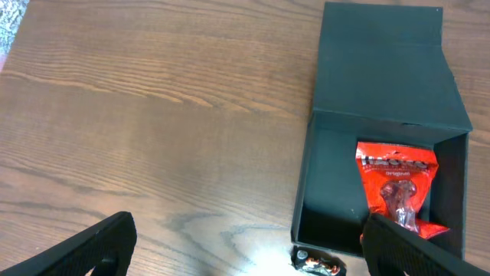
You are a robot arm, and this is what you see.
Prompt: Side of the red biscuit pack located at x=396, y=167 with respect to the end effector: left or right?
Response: right

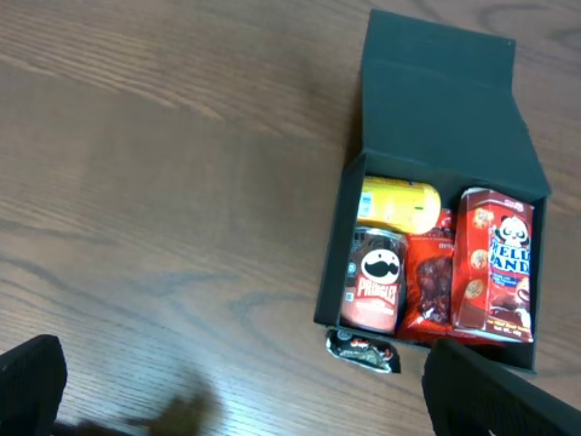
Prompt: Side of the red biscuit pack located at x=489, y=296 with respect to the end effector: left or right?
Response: right

